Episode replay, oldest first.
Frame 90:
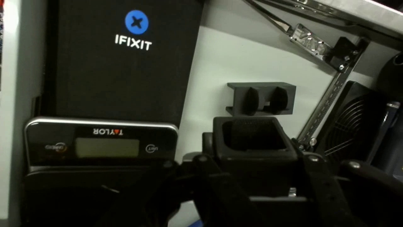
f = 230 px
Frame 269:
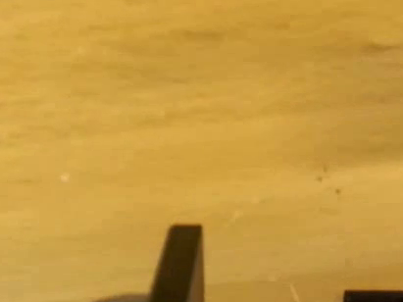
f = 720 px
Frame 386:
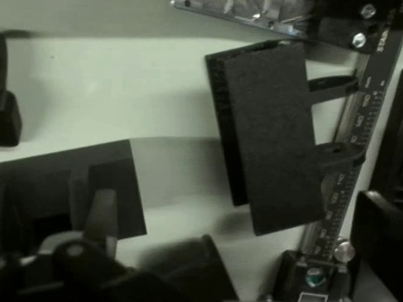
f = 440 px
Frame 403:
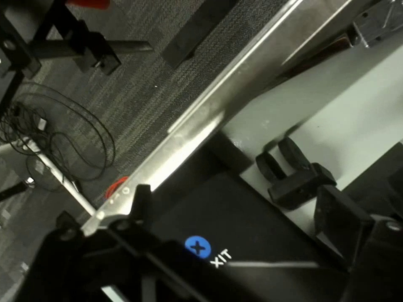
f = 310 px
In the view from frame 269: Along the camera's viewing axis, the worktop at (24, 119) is 21 centimeters out.
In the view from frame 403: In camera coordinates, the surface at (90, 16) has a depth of 105 centimeters.
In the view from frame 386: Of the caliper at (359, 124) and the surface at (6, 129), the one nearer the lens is the surface at (6, 129).
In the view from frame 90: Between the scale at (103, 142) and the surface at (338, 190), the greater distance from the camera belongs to the scale at (103, 142).
